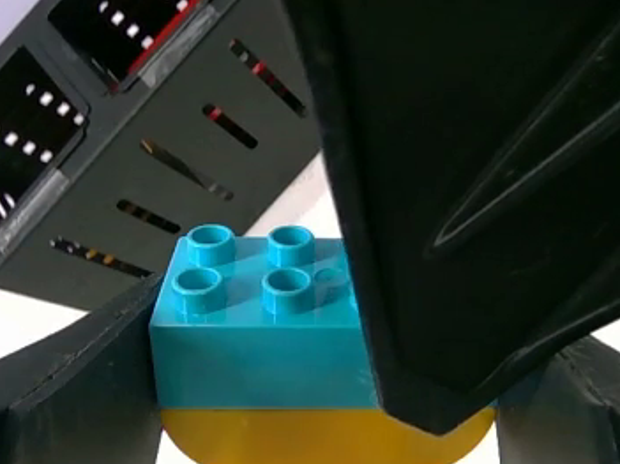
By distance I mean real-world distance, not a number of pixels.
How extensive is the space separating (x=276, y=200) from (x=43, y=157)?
0.137m

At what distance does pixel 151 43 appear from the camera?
0.398m

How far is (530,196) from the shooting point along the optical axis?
76 millimetres

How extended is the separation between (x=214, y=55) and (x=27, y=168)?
0.510 ft

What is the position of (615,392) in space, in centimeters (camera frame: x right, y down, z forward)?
(3.8, 2.0, 8.3)

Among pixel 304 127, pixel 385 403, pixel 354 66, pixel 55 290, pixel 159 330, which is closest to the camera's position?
pixel 354 66

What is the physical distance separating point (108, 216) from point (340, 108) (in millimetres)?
287

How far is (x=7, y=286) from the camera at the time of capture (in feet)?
1.065

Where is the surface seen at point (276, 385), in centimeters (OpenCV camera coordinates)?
(-0.6, 2.7, 12.4)

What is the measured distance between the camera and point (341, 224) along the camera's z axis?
7.8 cm

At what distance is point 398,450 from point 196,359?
4.2 cm

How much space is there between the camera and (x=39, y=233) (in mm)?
316

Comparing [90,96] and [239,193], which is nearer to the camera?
[90,96]

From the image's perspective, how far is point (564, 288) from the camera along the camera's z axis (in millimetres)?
85

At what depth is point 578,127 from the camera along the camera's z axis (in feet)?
0.229

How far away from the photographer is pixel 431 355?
91mm

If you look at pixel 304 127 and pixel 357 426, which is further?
pixel 304 127

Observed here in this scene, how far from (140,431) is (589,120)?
9.1cm

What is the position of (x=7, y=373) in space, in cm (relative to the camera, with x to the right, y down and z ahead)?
(-4.0, 1.9, 9.5)

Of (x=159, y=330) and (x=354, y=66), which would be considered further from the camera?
(x=159, y=330)

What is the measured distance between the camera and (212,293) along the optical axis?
0.121 metres

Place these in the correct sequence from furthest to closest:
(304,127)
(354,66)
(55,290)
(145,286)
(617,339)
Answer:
(304,127) → (55,290) → (617,339) → (145,286) → (354,66)
